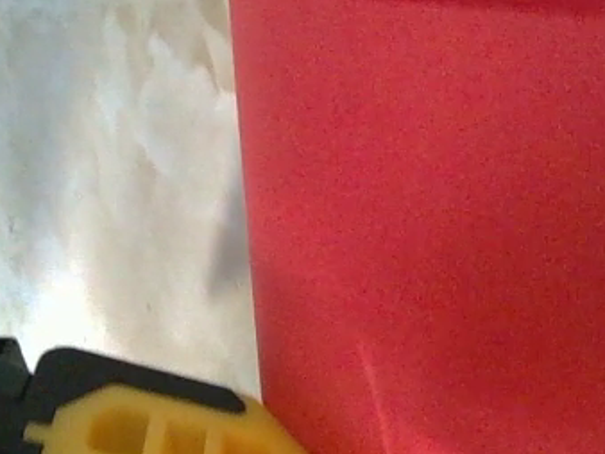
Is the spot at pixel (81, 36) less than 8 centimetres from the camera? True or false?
False.
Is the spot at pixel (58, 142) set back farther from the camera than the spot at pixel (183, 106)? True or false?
True.
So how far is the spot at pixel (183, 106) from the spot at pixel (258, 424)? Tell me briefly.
7.3 centimetres or so.
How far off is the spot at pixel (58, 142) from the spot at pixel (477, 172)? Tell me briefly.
It's about 17.3 centimetres.
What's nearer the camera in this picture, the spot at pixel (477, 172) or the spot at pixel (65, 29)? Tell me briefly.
Looks like the spot at pixel (477, 172).
